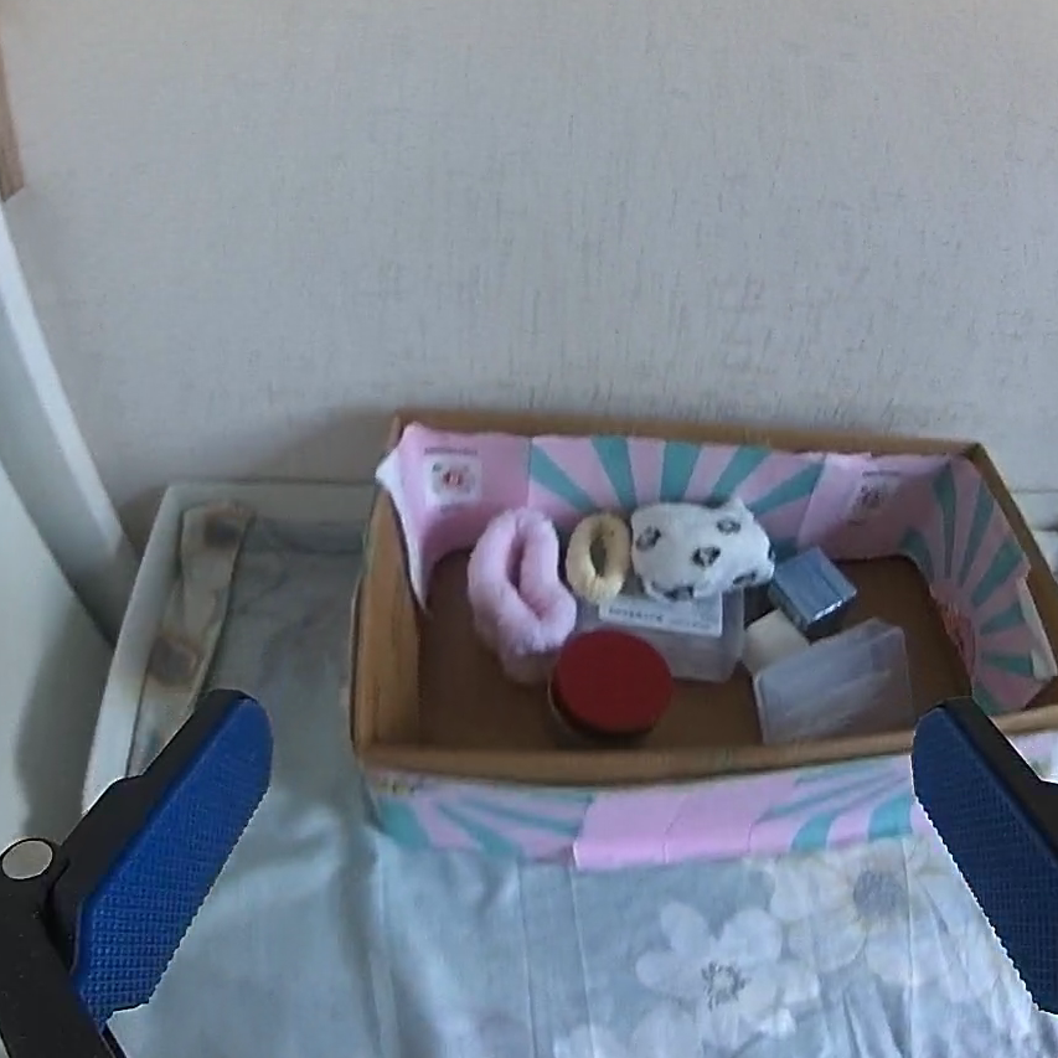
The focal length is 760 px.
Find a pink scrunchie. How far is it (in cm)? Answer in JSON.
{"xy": [517, 587], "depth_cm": 37.5}
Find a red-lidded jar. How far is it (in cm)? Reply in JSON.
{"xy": [610, 686], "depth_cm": 34.0}
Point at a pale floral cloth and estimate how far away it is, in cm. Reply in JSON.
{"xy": [657, 1027], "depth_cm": 28.2}
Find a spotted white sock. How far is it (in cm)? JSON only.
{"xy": [703, 543], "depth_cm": 38.7}
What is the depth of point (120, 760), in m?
0.30
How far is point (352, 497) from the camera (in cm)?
38.9
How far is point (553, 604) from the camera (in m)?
0.36
